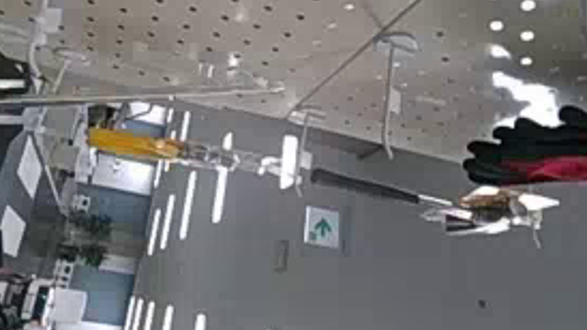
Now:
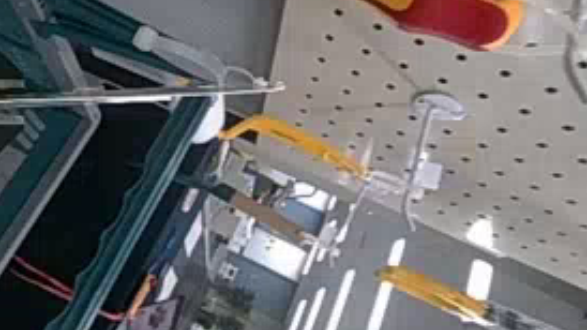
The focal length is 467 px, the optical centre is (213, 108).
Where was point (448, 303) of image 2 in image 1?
[149, 150]
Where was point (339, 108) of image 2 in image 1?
out of view
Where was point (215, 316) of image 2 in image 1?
[77, 247]
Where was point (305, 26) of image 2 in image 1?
out of view
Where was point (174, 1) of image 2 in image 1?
out of view
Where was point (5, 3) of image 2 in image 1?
out of view
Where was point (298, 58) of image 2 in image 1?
out of view
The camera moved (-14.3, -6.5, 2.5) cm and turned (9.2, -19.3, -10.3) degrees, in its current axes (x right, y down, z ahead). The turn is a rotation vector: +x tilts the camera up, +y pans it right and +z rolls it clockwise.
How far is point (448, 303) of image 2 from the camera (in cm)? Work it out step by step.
Match in image 1: (149, 150)
Lens distortion: small
Without the rotation = (149, 150) rotated by (-9.2, 19.3, 10.3) degrees = (294, 230)
Shift in x = 294 - 448 = -154 px
Pixels from centre = 294 - 213 = 81 px
Depth = (focal length * move right - pixels from centre * move ahead) / shift = (467 * (-14.3) - 81 * 2.5) / (-154) = (-6678.1 - 202.5) / (-154) = -6880.6 / (-154) = 44.7 cm
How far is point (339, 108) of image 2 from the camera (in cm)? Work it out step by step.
Match in image 1: out of view, so can't triangulate
Depth by eye ~ 42.6 cm
